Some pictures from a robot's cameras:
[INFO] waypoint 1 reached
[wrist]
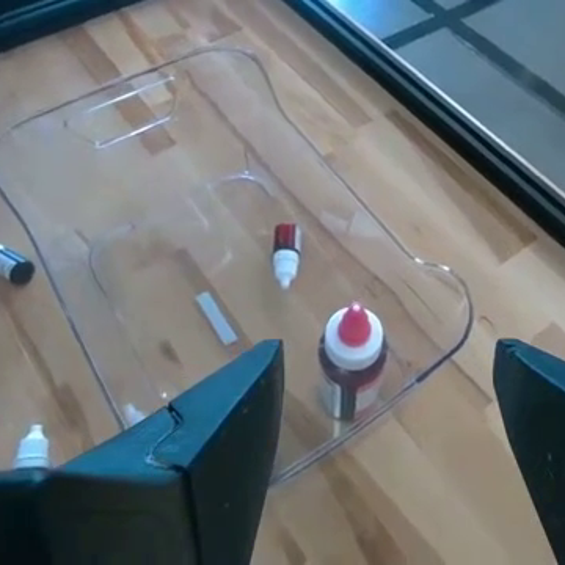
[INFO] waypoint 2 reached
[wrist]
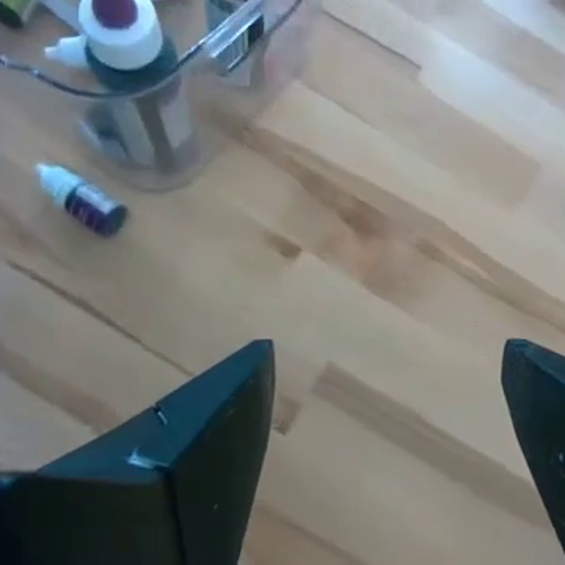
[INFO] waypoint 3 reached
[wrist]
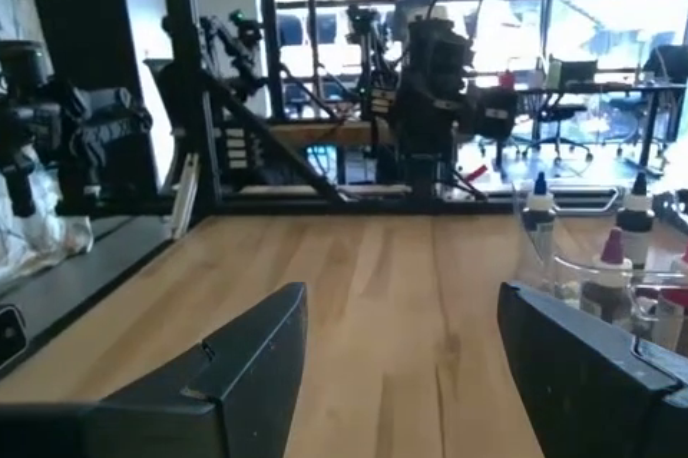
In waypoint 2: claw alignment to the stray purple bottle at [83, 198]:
Left 5.6 in / up 0.2 in.
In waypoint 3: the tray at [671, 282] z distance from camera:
12.6 in.
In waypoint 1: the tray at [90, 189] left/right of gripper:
Left.
